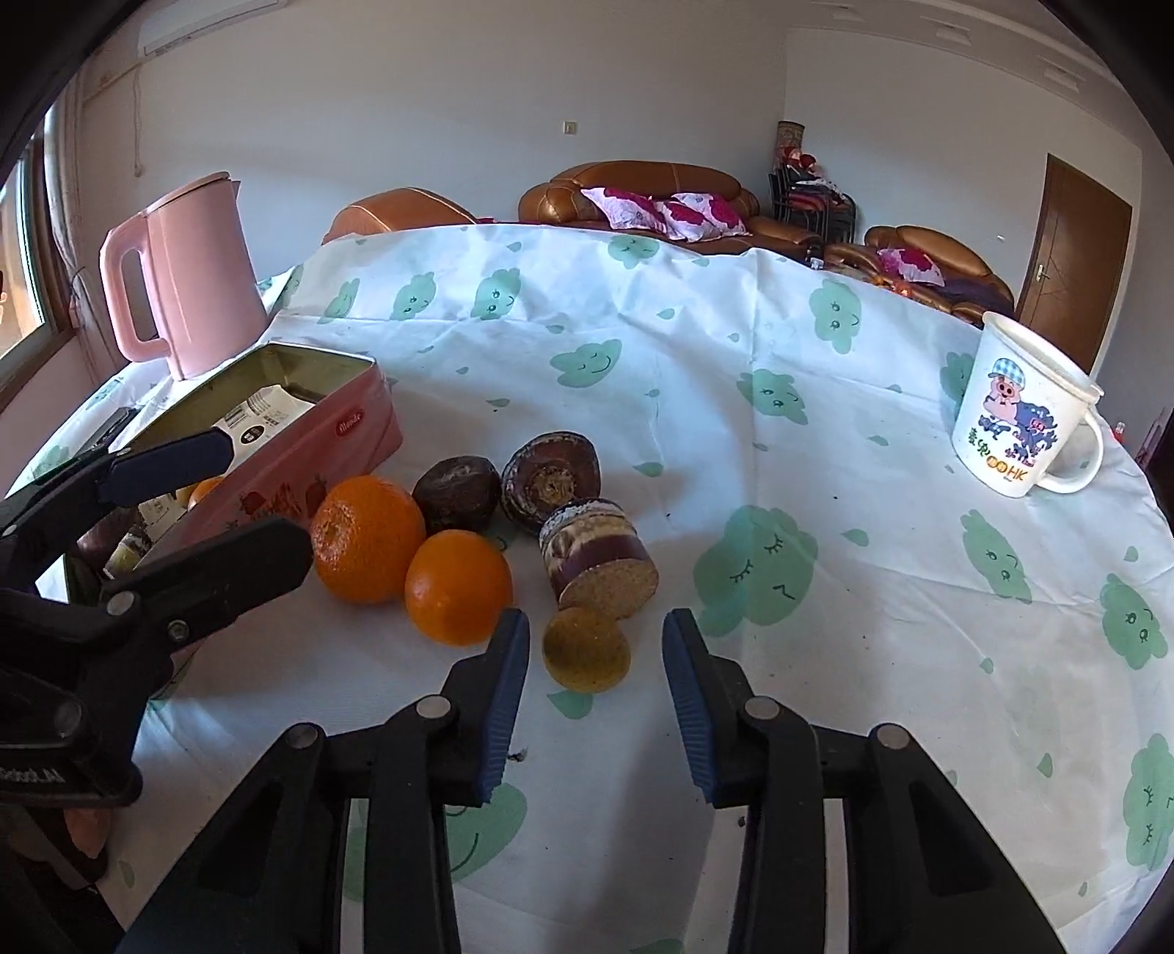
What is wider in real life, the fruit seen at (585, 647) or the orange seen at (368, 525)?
the orange
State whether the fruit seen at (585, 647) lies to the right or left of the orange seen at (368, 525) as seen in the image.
right
